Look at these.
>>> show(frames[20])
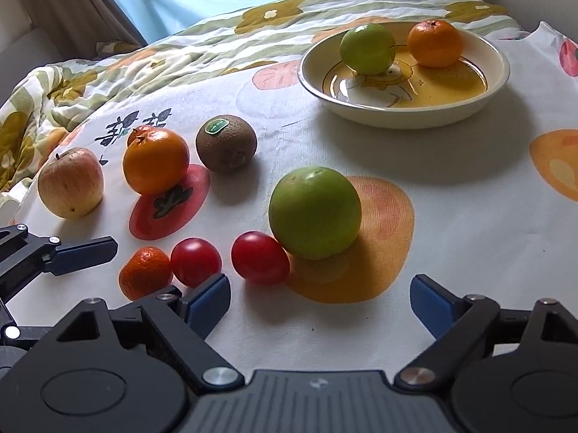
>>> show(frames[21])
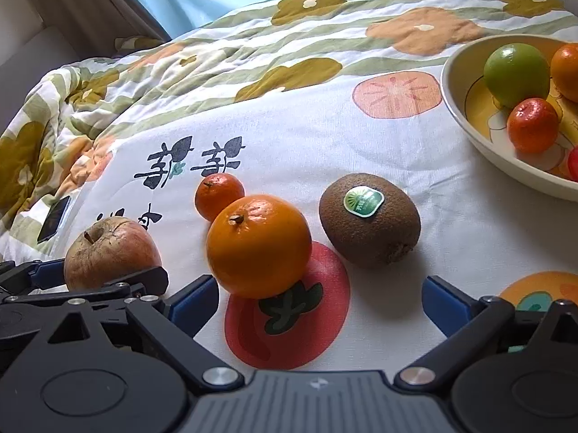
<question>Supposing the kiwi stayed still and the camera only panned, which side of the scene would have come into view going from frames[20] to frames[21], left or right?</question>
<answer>Left.</answer>
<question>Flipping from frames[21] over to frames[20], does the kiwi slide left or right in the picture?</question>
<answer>Left.</answer>
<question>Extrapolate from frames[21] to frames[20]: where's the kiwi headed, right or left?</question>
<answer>Left.</answer>
